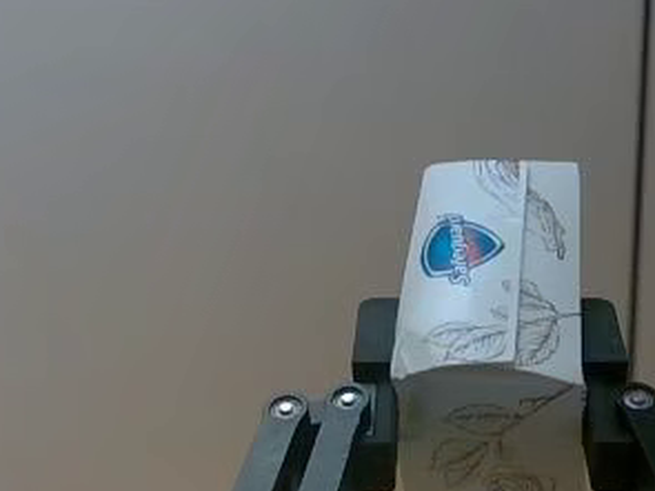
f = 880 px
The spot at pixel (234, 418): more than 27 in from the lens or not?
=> nope
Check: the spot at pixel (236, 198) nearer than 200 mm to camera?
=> nope
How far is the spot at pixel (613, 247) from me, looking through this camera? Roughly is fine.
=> I'd estimate 45 cm.
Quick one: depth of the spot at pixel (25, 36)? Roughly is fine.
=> Around 45 cm.
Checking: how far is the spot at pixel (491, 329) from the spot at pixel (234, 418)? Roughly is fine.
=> Just about 36 cm.
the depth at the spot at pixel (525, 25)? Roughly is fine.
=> Somewhere near 42 cm.
